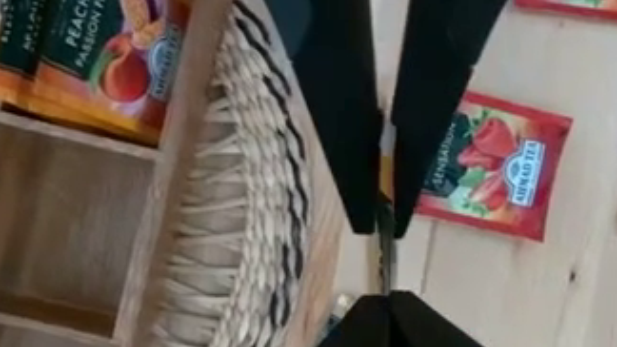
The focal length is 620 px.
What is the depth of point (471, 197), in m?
0.306
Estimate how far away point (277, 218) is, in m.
0.299
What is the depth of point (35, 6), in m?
0.223
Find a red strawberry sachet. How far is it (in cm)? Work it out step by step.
Position in the image: (488, 183)
Opposite edges: (479, 228), (509, 104)
Size in pixels = √((509 − 479)² + (228 − 104)²) = 128 px
Physical size ≈ 6.4 cm
Depth = focal length × physical size ÷ size in pixels = 620 × 6.4 ÷ 128 = 31.0 cm
